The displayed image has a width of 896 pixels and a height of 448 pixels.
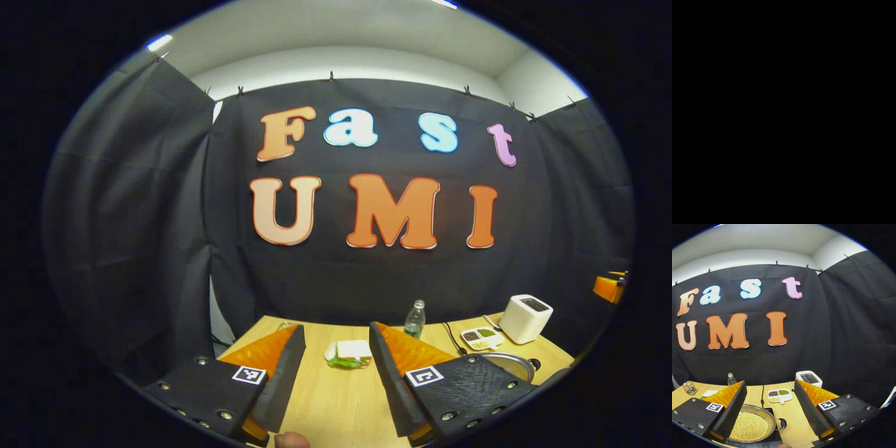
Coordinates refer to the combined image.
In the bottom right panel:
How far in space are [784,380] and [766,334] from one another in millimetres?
508

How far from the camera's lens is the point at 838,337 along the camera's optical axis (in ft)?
2.754

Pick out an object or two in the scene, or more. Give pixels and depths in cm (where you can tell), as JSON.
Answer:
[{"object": "small glass jar", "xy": [689, 388]}, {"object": "toaster", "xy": [808, 378], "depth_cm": 53.2}, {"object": "pot", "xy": [755, 423]}, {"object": "divided dish", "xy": [779, 395], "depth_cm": 55.2}, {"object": "table", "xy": [793, 426]}, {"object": "dark induction cooktop", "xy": [767, 440]}]

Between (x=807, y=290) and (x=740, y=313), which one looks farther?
(x=807, y=290)

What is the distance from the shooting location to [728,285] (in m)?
0.690

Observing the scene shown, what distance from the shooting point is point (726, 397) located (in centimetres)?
7.7

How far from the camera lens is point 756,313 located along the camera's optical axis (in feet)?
2.506

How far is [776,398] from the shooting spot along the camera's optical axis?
52.0cm

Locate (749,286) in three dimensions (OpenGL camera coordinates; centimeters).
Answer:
(-29.2, 51.5, -74.8)

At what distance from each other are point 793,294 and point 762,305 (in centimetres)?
32.7

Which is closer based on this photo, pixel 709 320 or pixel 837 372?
pixel 709 320

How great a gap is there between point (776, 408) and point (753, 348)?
0.538 metres

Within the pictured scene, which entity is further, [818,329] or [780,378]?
[818,329]

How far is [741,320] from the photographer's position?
72.5cm

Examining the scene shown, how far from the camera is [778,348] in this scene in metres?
0.818

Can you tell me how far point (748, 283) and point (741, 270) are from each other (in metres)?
0.217

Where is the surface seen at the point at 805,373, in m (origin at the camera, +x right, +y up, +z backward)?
(0.145, -0.274, -0.601)

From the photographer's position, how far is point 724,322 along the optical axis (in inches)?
27.03
